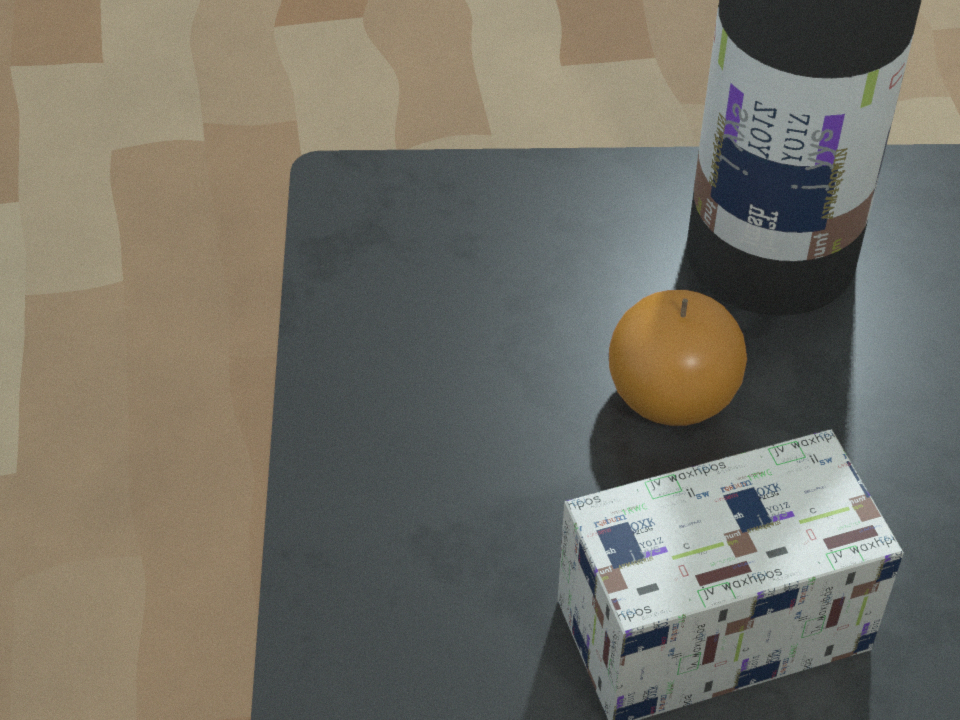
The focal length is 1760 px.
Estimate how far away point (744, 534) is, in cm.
70.6
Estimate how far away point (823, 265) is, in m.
0.861
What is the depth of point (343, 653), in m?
0.757
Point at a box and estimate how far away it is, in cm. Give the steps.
Position in the image: (724, 575)
Edge pixels: (567, 620), (886, 525)
Size in the image = √((886 − 567)² + (620 − 525)²) = 333 px
Actual size ≈ 14.1 cm
Distance from the camera = focal length × actual size / size in the image = 1760 × 14.1 / 333 = 74.5 cm
